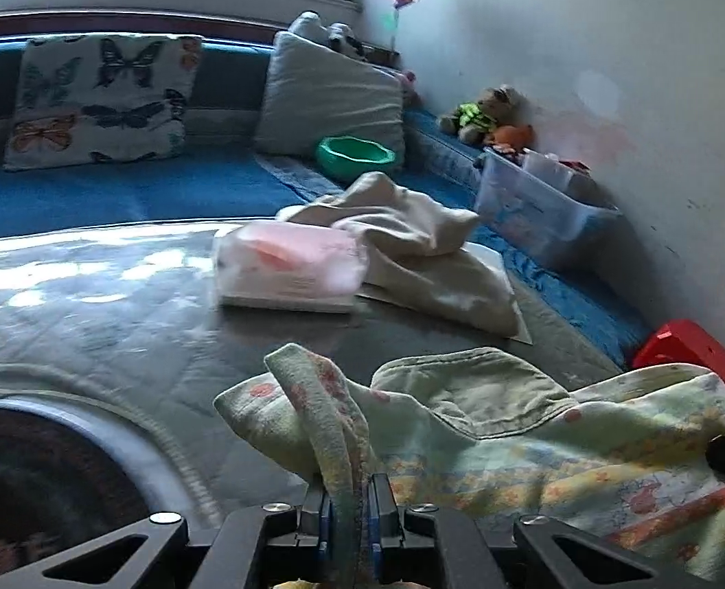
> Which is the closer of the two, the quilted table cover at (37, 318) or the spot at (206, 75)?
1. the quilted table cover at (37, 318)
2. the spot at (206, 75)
1.
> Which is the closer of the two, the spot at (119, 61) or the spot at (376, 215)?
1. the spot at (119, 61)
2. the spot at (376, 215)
2.
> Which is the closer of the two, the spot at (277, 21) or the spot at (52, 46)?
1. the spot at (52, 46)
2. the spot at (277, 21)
1.
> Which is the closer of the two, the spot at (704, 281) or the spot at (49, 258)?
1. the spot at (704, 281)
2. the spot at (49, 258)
2.
